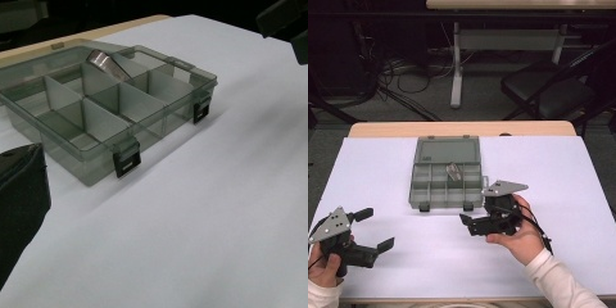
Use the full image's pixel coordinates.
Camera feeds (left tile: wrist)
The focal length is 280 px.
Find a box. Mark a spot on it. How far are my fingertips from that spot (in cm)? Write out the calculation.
Where the fingertips would meet: at (191, 158), depth ≈ 11.2 cm
Box: at (87, 173), depth ≈ 22.7 cm
Forward = object depth - fingertip depth = 22.7 - 11.2 = 11.5 cm
Right of the fingertips ≈ -7.4 cm
Down from the fingertips ≈ 1.4 cm
Straight-line distance = √(forward² + right² + down²) = √(11.5² + (-7.4)² + 1.4²) = 13.7 cm
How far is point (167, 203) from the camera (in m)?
0.229
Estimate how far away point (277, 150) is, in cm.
29.7
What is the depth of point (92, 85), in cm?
32.1
